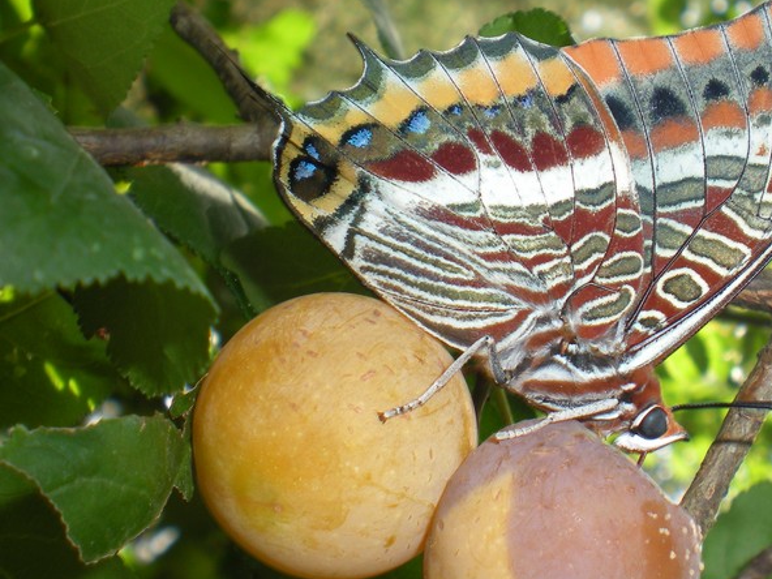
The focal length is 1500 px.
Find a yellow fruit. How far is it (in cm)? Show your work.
Pixel: (327, 437)
Edges: (307, 578), (351, 296)
Size in the image = √((351 - 307)² + (578 - 296)²) = 285 px
Actual size ≈ 2.5 cm
Distance = focal length × actual size / size in the image = 1500 × 2.5 / 285 = 13.2 cm
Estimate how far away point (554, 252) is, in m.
0.150
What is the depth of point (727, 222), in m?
0.149
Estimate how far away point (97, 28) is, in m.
0.159
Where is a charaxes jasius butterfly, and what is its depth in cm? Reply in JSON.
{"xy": [587, 189], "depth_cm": 14.9}
